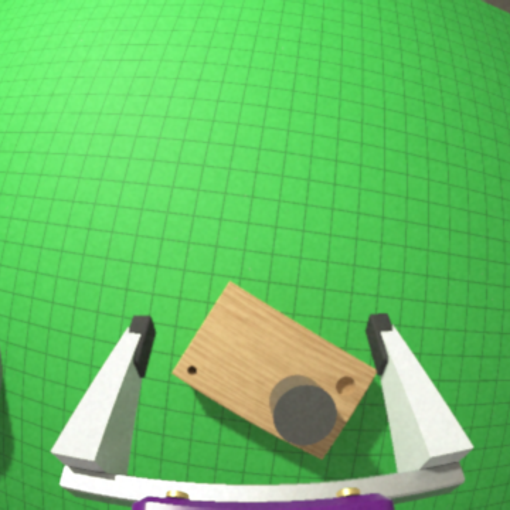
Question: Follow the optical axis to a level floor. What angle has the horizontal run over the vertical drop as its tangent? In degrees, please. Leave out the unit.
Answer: 10

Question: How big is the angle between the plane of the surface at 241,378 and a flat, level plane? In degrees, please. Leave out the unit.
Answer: 0

